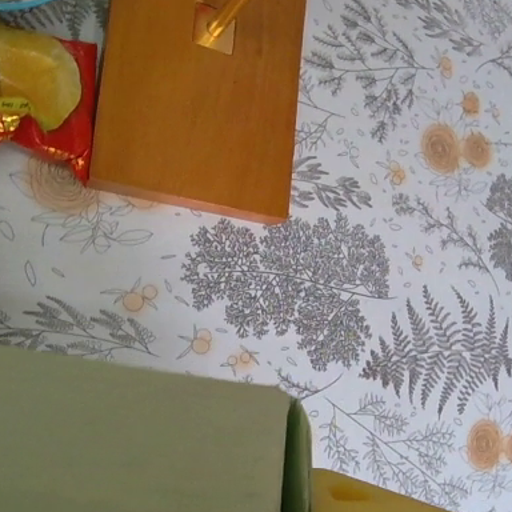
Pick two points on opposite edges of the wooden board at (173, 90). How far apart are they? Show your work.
Actual size ≈ 12.1 cm
Edge pixels: (100, 84), (297, 101)
Size in the image = √((297 - 100)² + (101 - 84)²) = 198 px
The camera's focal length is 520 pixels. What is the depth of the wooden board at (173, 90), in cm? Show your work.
Distance from the camera = focal length × actual size / size in the image = 520 × 12.1 / 198 = 31.8 cm
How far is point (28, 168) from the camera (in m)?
0.273
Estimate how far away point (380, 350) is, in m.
0.373
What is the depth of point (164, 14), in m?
0.292
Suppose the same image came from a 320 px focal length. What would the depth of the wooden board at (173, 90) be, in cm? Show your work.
Distance from the camera = focal length × actual size / size in the image = 320 × 12.1 / 198 = 19.6 cm
